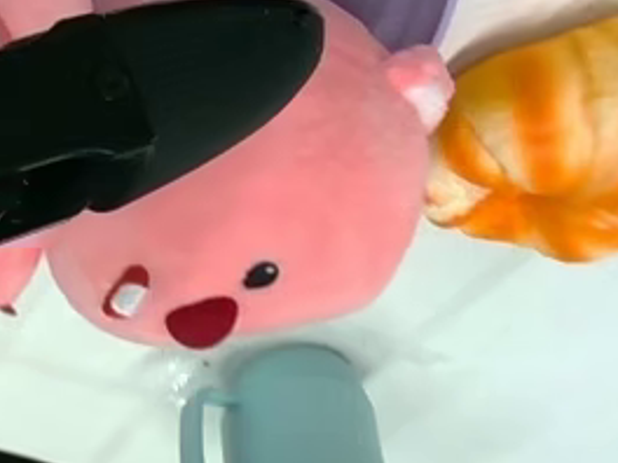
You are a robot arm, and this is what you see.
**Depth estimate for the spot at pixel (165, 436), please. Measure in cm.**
about 48.5 centimetres

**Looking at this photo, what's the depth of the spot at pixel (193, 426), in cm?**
about 39.5 centimetres

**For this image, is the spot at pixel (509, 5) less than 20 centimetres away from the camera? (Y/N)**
N

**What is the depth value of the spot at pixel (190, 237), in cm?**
about 22.9 centimetres

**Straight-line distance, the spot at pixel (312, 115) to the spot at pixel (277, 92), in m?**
about 0.120 metres

